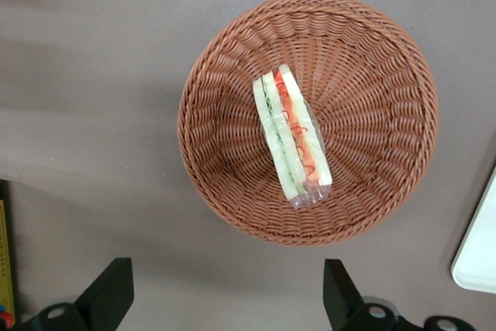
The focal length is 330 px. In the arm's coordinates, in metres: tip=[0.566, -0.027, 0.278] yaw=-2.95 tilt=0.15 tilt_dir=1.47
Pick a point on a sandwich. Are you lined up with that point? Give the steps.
Sandwich: pixel (290, 138)
Going straight down, the gripper lands at: (252, 138)
Error right in the image ≈ 0.042 m
Error up in the image ≈ 0.020 m
Image right, in the arm's axes = (cos(yaw), sin(yaw)) = (cos(-2.95), sin(-2.95)) = (-0.982, -0.190)
Image up, in the arm's axes = (-sin(yaw), cos(yaw)) = (0.190, -0.982)
Move = error right · image right + error up · image up = 0.042 · (-0.982, -0.190) + 0.020 · (0.190, -0.982) = (-0.037, -0.028) m
Target = tip + move = (0.566, -0.027) + (-0.037, -0.028) = (0.529, -0.055) m
Length of the move = √((-0.037)² + (-0.028)²) = 0.046 m
Lined up (within 0.02 m)? 0.046 ≥ 0.02, so no
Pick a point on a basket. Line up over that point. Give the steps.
Basket: pixel (378, 63)
Going straight down, the gripper lands at: (252, 138)
Error right in the image ≈ 0.146 m
Error up in the image ≈ 0.091 m
Image right, in the arm's axes = (cos(yaw), sin(yaw)) = (cos(-2.95), sin(-2.95)) = (-0.982, -0.190)
Image up, in the arm's axes = (-sin(yaw), cos(yaw)) = (0.190, -0.982)
Move = error right · image right + error up · image up = 0.146 · (-0.982, -0.190) + 0.091 · (0.190, -0.982) = (-0.126, -0.117) m
Target = tip + move = (0.566, -0.027) + (-0.126, -0.117) = (0.440, -0.144) m
Length of the move = √((-0.126)² + (-0.117)²) = 0.172 m
Lined up before moving (within 0.02 m)? 0.172 ≥ 0.02, so no
